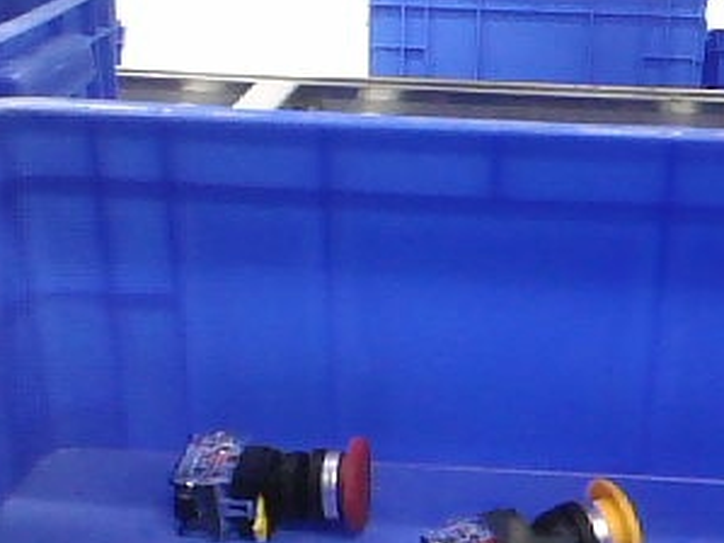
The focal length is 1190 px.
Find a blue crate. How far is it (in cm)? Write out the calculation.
Pixel: (434, 32)
Edges: (372, 28), (704, 39)
Apparent size = sqrt((704 - 372)**2 + (39 - 28)**2) = 332 px
Physical size ~ 41.6 cm
Depth = focal length * physical size / apparent size = 1190 * 41.6 / 332 = 149.1 cm
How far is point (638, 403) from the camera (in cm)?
51.8
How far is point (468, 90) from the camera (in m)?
1.148
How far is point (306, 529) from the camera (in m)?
0.493
